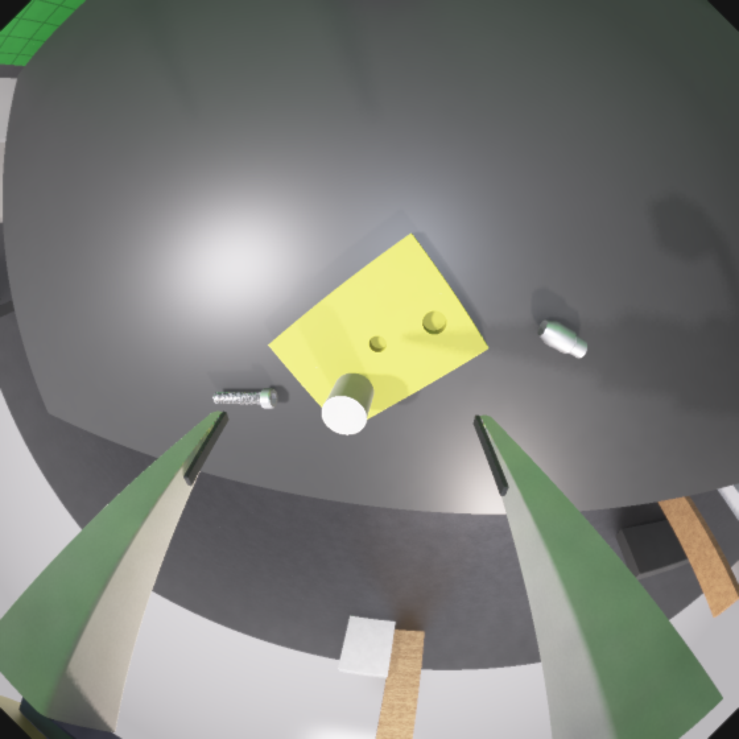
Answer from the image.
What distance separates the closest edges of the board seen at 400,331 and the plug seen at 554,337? 0.034m
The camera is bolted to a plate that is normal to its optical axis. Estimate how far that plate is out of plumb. 63°
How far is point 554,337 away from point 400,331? 0.096m
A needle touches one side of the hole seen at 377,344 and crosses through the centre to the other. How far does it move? 0.011m
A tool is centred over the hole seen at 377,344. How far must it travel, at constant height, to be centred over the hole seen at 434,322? 0.038m
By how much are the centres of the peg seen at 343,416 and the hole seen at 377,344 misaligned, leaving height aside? 0.038m
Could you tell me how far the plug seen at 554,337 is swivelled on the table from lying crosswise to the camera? 19°
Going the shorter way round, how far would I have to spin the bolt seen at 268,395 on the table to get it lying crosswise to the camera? 6°
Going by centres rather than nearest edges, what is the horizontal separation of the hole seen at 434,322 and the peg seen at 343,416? 0.071m
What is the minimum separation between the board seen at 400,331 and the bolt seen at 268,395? 0.026m
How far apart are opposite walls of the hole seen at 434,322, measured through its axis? 0.015m
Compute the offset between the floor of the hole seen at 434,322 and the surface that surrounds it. 0.008m
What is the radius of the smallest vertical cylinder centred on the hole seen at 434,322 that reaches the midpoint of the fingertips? 0.037m
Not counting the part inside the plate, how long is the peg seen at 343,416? 0.031m
